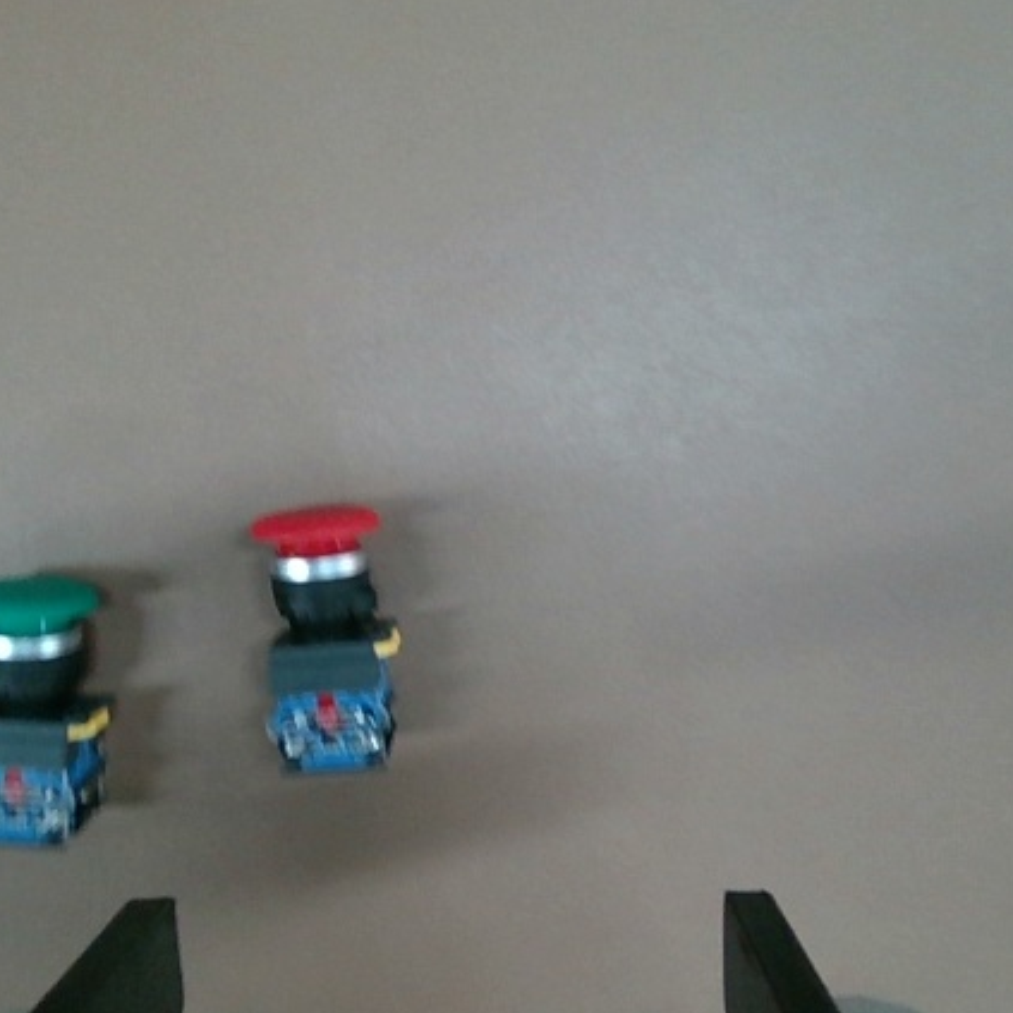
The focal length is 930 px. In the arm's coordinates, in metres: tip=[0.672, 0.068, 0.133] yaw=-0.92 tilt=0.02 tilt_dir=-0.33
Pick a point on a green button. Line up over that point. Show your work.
Green button: pixel (41, 604)
Spot straight below the gripper: (470, 705)
Error right in the image ≈ -0.125 m
Error up in the image ≈ 0.041 m
Image right, in the arm's axes = (cos(yaw), sin(yaw)) = (cos(-0.92), sin(-0.92)) = (0.606, -0.796)
Image up, in the arm's axes = (-sin(yaw), cos(yaw)) = (0.796, 0.606)
Move = error right × image right + error up × image up = -0.125 × (0.606, -0.796) + 0.041 × (0.796, 0.606) = (-0.043, 0.124) m
New position = tip + move = (0.672, 0.068) + (-0.043, 0.124) = (0.629, 0.192) m
Length of the move = √((-0.043)² + 0.124²) = 0.131 m
Lined up before the move (within 0.02 m)? 0.131 ≥ 0.02, so no
